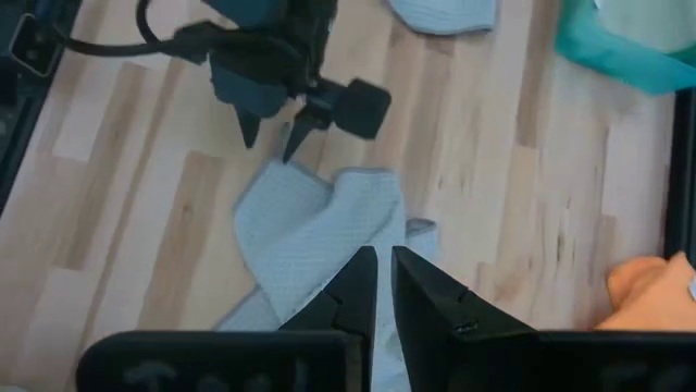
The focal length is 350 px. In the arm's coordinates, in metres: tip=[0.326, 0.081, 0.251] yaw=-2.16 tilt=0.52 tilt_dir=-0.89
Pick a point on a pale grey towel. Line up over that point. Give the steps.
Pale grey towel: pixel (317, 245)
Where the gripper would land: (318, 247)
Offset right in the image ~ -0.002 m
Offset up in the image ~ 0.002 m
Image right, in the arm's axes = (cos(yaw), sin(yaw)) = (cos(-2.16), sin(-2.16)) = (-0.556, -0.831)
Image up, in the arm's axes = (-sin(yaw), cos(yaw)) = (0.831, -0.556)
Move = offset right * image right + offset up * image up = -0.002 * (-0.556, -0.831) + 0.002 * (0.831, -0.556) = (0.003, 0.001) m
New position = tip + move = (0.326, 0.081) + (0.003, 0.001) = (0.329, 0.082) m
Distance to move = sqrt(0.003**2 + 0.001**2) = 0.003 m
Lined up already (within 0.02 m)? 0.003 < 0.02, so yes
